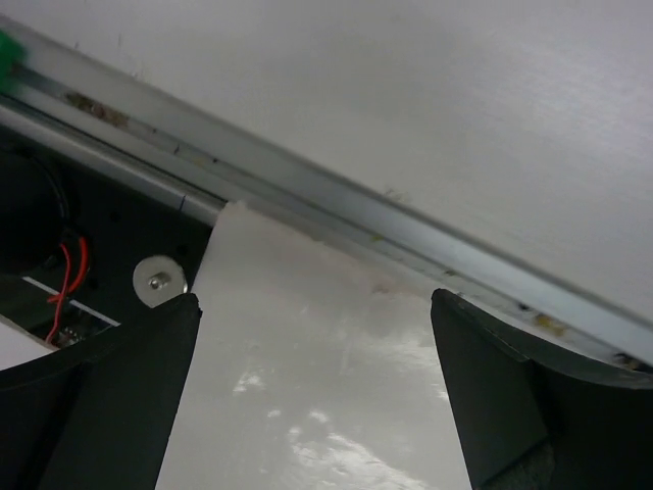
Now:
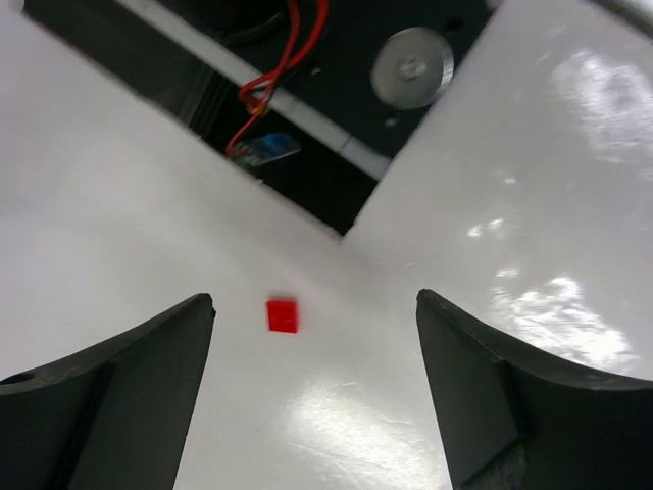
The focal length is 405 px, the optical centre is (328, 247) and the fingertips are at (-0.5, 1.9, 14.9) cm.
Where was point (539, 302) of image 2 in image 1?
[304, 433]
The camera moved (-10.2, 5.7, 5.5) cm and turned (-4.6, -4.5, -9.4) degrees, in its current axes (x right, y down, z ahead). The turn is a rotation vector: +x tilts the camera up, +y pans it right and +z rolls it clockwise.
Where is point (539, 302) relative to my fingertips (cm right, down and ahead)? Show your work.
In image 1: (304, 433)
Lens distortion: small
Without the rotation = (304, 433) rotated by (4.6, 4.5, 9.4) degrees = (310, 391)
Parallax in x = 310 - 539 = -229 px
Pixels from centre = 310 - 328 = -18 px
Depth = (focal length * move right - pixels from centre * move ahead) / parallax = (405 * (-10.2) - (-18) * 5.5) / (-229) = (-4131 - (-99)) / (-229) = -4032 / (-229) = 17.6 cm
Right of the camera = (x - centre x) * depth / focal length = (539 - 328) * 17.6 / 405 = 9.2 cm
Down from the camera = (y - centre y) * depth / focal length = (302 - 247) * 17.6 / 405 = 2.4 cm
Offset = (right, down, depth) - fingertips = (9.2, 2.4, 17.6) - (-0.5, 1.9, 14.9) = (9.7, 0.5, 2.7) cm
If I closed now, would that point be between the fingertips? no
